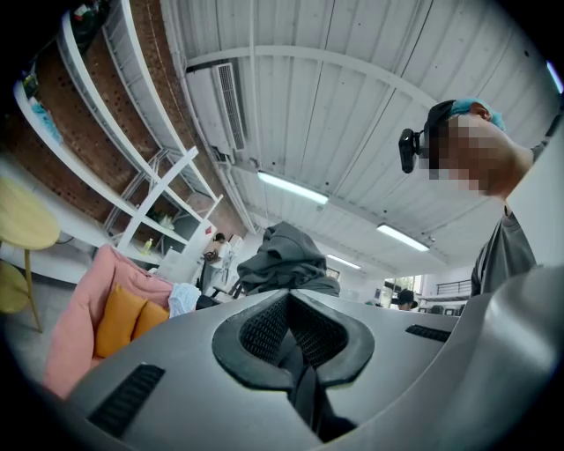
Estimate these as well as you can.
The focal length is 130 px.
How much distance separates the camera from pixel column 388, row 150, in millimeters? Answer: 1276 millimeters
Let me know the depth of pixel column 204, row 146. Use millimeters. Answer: 2012 millimeters
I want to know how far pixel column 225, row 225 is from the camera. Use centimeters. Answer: 399.8 centimeters
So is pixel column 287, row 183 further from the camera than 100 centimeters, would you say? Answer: Yes
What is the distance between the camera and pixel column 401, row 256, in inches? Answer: 120.4 inches
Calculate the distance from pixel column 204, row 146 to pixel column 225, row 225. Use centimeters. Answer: 250.7 centimeters
